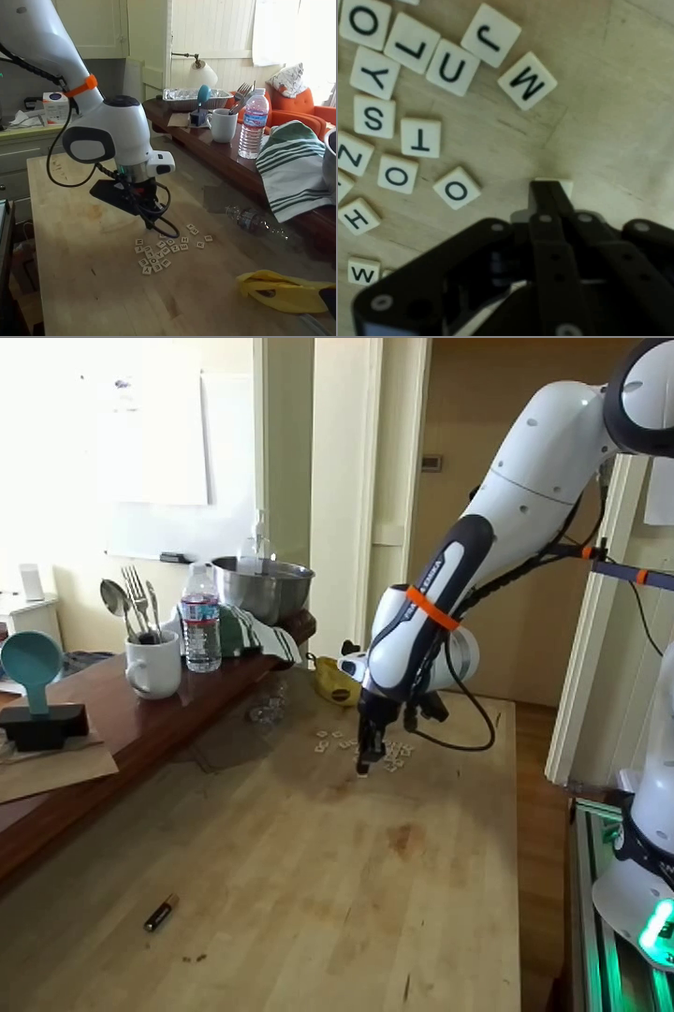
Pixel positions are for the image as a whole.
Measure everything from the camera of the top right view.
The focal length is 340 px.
**Teleop here, how wide is the M-or-W tile located at (x=527, y=82) so I can set the jaws? Roughly is fine. Say it as you would aloud.**
Nineteen millimetres.

**The M-or-W tile located at (x=527, y=82) — depth? Roughly is fine. Say it as you would aloud.**
One hundred forty-five millimetres.

